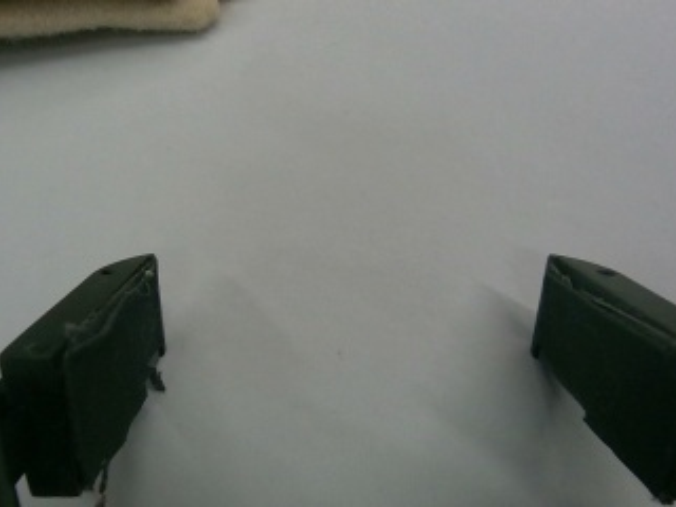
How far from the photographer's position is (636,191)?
0.127 meters

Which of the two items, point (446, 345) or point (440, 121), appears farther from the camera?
point (440, 121)

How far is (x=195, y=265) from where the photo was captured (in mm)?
111

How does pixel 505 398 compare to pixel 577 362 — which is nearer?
pixel 577 362

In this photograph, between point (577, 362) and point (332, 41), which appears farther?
point (332, 41)

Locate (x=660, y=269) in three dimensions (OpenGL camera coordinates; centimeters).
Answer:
(7.8, -0.4, -11.6)

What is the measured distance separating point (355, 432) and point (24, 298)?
0.084 metres

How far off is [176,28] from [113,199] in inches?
2.61

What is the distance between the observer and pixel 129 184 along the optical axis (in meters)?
0.121

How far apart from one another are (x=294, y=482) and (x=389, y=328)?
0.038 meters

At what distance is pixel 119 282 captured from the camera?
0.076 metres

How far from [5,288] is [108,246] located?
0.085ft

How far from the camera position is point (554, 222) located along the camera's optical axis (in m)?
0.121

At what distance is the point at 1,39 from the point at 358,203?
0.127 m

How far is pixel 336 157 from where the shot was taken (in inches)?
5.04

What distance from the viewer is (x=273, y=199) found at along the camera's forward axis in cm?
12.1

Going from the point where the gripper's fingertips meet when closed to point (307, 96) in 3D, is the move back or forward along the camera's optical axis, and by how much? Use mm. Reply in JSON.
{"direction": "forward", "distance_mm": 25}

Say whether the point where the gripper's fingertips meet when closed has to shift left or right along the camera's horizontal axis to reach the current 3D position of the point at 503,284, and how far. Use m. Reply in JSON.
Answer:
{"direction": "right", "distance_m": 0.038}

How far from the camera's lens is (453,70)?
0.146 meters

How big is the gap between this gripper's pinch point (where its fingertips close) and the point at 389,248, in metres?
0.014

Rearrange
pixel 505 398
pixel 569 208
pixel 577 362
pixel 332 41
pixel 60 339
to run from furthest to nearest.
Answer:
pixel 332 41 > pixel 569 208 > pixel 505 398 > pixel 577 362 > pixel 60 339

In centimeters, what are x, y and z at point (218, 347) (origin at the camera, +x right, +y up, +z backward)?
(-2.7, -2.1, -10.3)

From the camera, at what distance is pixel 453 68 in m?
0.147

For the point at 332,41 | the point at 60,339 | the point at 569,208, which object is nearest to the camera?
the point at 60,339

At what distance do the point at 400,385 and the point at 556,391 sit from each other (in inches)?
1.30

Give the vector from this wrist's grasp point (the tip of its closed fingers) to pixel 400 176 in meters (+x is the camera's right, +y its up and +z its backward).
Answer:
(0.015, 0.027, -0.013)

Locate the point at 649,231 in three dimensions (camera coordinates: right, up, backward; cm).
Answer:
(7.9, 0.6, -12.2)
